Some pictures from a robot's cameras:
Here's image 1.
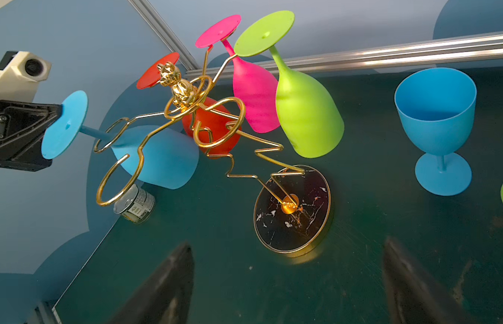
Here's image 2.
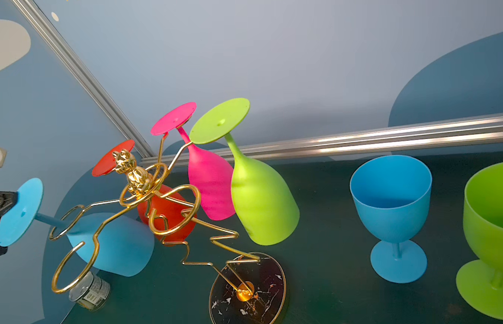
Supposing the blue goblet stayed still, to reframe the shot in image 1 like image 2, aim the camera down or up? up
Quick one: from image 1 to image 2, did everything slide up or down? down
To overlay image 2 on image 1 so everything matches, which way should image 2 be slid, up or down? up
